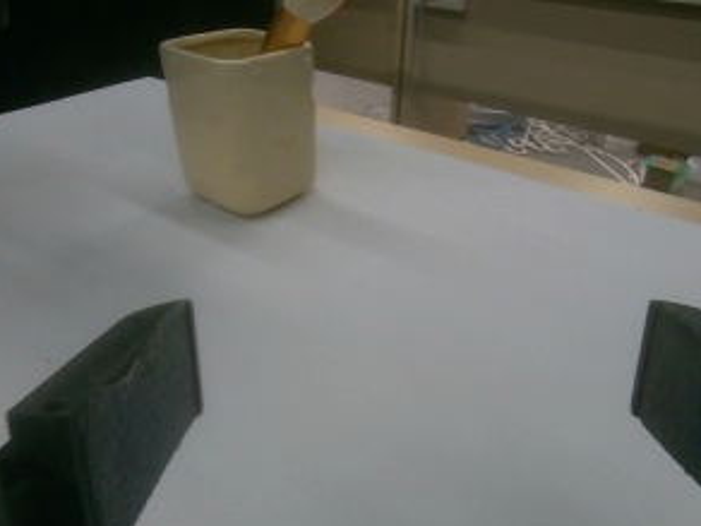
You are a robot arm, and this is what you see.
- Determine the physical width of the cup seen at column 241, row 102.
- 9.9 centimetres
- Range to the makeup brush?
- 34.0 centimetres
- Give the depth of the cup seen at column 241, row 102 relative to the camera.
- 32.8 centimetres
